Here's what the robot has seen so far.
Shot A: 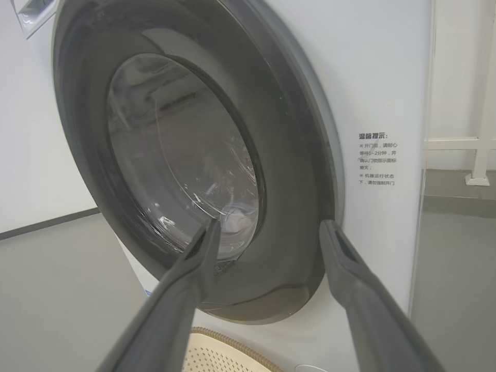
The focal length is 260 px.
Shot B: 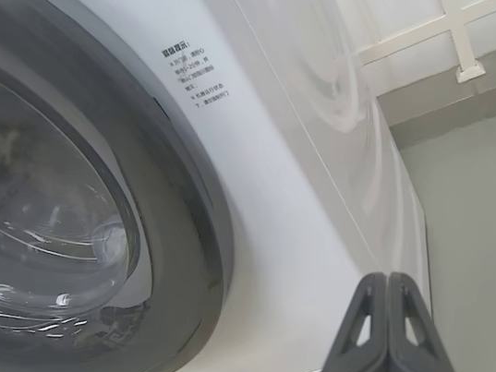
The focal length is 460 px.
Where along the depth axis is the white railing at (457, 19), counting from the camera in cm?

Roughly 115 cm.

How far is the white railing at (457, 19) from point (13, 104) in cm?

Roughly 108 cm.

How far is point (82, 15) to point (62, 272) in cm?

Roughly 34 cm.

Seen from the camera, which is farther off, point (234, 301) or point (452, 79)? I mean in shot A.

Point (452, 79).

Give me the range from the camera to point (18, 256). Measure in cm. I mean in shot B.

Roughly 61 cm.

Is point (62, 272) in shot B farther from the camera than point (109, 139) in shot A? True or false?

True.

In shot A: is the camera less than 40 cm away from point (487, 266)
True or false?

False.

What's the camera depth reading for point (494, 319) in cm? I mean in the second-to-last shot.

Roughly 51 cm.

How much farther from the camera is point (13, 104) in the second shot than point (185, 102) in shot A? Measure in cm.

9 cm.

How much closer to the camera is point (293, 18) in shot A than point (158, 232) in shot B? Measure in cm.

21 cm.

